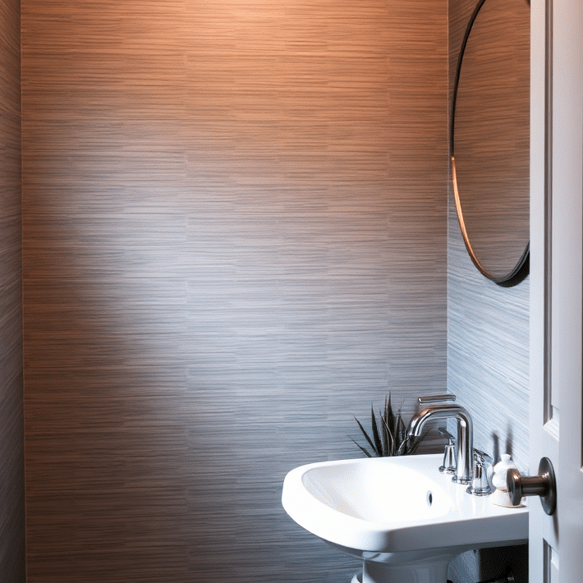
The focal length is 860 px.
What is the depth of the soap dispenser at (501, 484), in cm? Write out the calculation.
Edge pixels: (503, 454), (509, 507)
True span ≈ 12.4 cm
Apparent span = sqrt((509 - 503)^2 + (507 - 454)^2) = 53 px
Distance = focal length * true span / apparent span = 860 * 12.4 / 53 = 201.2 cm
